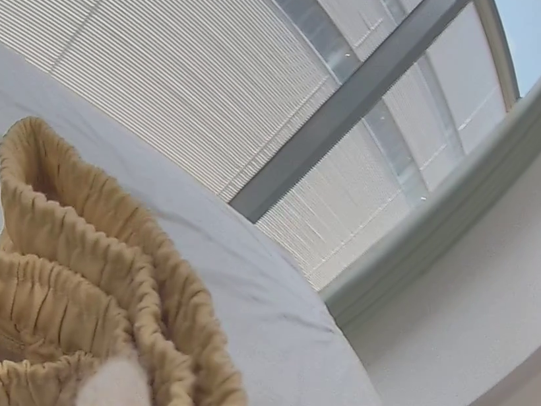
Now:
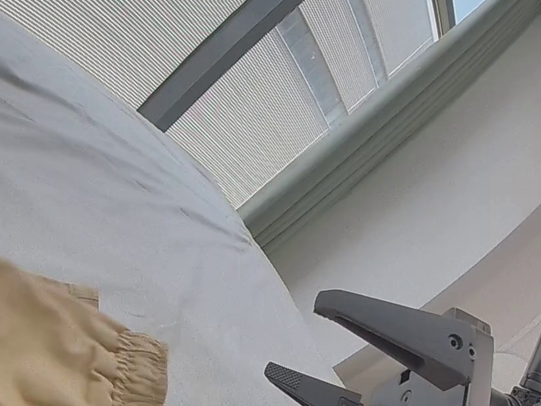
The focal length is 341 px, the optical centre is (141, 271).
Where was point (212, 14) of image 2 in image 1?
[300, 109]
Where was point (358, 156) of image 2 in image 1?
[438, 232]
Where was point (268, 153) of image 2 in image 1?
[352, 234]
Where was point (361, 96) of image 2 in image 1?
[441, 174]
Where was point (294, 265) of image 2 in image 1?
[377, 342]
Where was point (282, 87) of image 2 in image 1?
[365, 172]
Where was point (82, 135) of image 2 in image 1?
[209, 256]
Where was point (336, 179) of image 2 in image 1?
[417, 255]
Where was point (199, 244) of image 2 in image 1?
[300, 345]
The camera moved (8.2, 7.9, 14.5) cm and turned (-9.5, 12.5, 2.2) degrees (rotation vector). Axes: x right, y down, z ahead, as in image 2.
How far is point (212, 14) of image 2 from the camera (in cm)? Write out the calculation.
In image 1: (300, 109)
Lens distortion: too large to triangulate
Estimated depth ≈ 110.0 cm
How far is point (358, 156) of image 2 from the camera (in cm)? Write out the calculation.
In image 1: (438, 232)
Lens distortion: too large to triangulate
Estimated depth ≈ 156.2 cm
